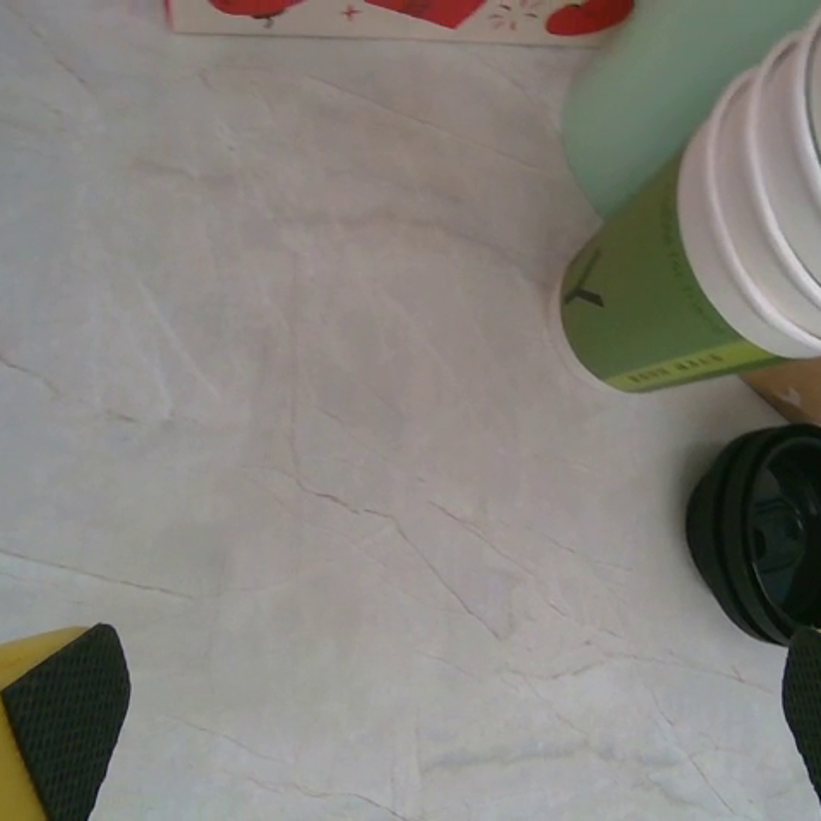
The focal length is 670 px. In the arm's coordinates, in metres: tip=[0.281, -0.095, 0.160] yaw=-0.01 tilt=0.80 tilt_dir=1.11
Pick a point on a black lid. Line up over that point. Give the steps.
Black lid: at (785, 520)
Spot straight below the gripper: (278, 619)
Gap right in the image ~ 0.205 m
Gap up in the image ~ 0.034 m
Image right, in the arm's axes = (cos(yaw), sin(yaw)) = (cos(-0.01), sin(-0.01)) = (1.000, -0.010)
Image up, in the arm's axes = (-sin(yaw), cos(yaw)) = (0.010, 1.000)
Move = gap right * image right + gap up * image up = 0.205 * (1.000, -0.010) + 0.034 * (0.010, 1.000) = (0.205, 0.032) m
Goal = tip + move = (0.281, -0.095) + (0.205, 0.032) = (0.486, -0.063) m
Distance to move = sqrt(0.205**2 + 0.032**2) = 0.207 m
Lined up to begin with (within 0.02 m)? 0.207 >= 0.02, so no
